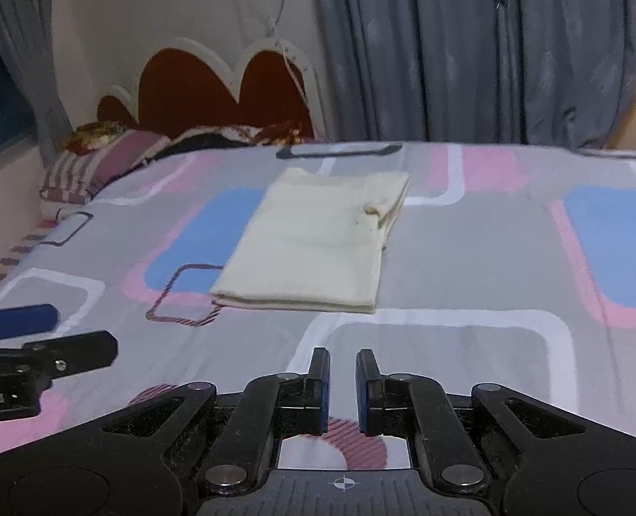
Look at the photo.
[request] Tell me if pixel (214, 266) is nearer to the camera than 0.26 m. Write 1 for yes and 0 for no.
[reply] 0
[request] Tell me if pixel (158, 40) is nearer to the camera than 0.8 m. Write 1 for yes and 0 for no.
[reply] 0
[request] Tell me if pixel (365, 149) is nearer to the camera than 2 m. Write 1 for yes and 0 for no.
[reply] 1
